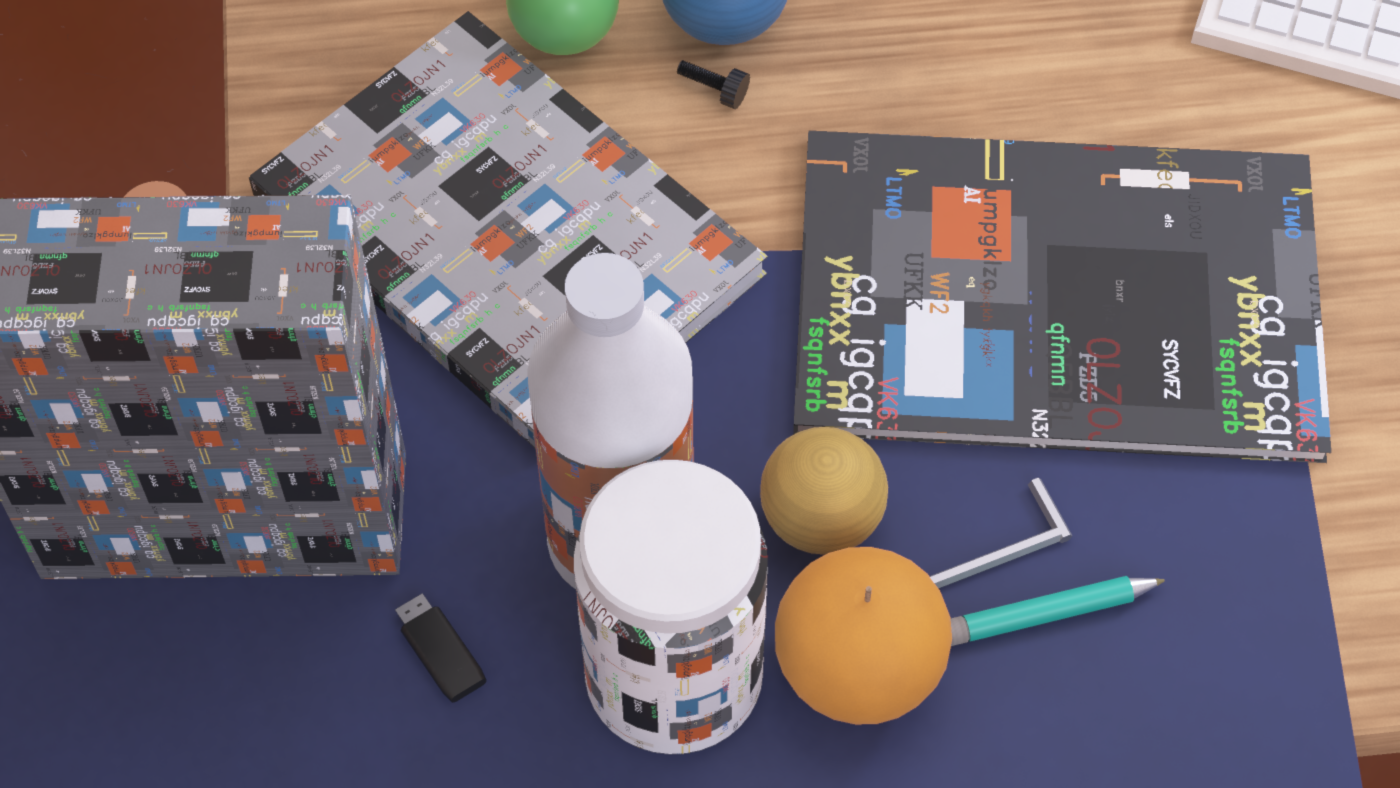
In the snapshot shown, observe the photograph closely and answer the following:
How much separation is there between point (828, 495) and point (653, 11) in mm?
324

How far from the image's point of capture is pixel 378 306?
119.7 cm

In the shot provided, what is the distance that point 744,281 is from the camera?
1199 mm

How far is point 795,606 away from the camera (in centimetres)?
105.5

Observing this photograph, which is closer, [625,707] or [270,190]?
[625,707]

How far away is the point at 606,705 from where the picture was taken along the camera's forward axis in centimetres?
106.2

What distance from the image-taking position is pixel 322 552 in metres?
1.106

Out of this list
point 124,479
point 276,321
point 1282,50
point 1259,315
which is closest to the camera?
point 276,321

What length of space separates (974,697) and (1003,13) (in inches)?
15.03

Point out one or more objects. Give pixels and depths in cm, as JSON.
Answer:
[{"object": "marker", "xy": [1049, 608], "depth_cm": 110.5}, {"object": "ball", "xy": [824, 490], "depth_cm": 108.7}]

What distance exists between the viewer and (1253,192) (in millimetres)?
1219

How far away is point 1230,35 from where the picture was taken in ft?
4.146

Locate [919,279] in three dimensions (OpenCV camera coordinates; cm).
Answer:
(10.4, -5.4, 119.4)

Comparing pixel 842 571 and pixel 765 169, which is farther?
pixel 765 169

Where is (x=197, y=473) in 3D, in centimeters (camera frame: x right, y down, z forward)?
(-20.9, 3.3, 104.3)

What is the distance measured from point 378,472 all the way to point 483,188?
0.209m

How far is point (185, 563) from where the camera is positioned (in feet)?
3.655

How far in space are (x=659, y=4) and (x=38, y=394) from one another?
0.437m
